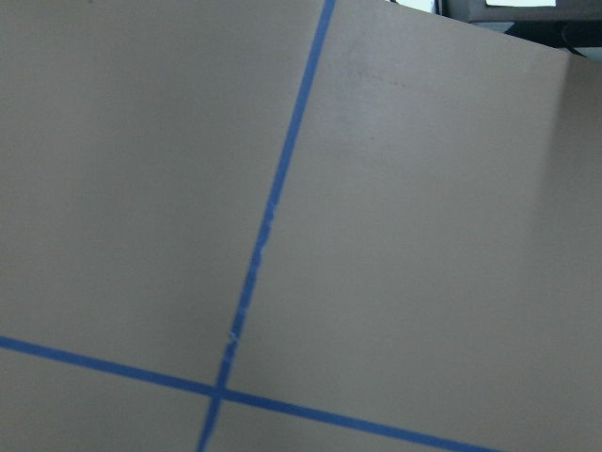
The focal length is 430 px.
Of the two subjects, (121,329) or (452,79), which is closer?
(121,329)

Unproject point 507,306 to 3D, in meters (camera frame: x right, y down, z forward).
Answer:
(0.197, 0.078, 0.416)

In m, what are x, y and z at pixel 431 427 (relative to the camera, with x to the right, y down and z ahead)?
(0.121, 0.189, 0.406)

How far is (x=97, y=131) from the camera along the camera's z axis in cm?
40.1

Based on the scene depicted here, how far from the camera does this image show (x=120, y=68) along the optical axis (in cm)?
40.6

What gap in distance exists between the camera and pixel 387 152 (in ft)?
1.37

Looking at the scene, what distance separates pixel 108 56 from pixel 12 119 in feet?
0.34

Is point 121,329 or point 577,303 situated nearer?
point 121,329

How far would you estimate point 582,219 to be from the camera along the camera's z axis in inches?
16.80

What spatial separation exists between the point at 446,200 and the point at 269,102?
0.19 meters

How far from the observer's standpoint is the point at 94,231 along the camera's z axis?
39.6cm

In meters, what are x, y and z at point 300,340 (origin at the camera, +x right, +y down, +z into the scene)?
(-0.002, 0.107, 0.402)

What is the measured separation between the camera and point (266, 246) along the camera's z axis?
0.41m

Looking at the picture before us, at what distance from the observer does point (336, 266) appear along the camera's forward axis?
0.41 metres

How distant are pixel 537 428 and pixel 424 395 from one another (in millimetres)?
115

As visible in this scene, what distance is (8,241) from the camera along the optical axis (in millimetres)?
390

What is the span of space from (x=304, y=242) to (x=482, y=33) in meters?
0.27

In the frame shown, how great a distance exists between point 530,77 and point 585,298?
0.22 metres

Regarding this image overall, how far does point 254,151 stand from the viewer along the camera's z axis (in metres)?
0.41

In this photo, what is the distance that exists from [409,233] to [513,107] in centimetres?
16.3
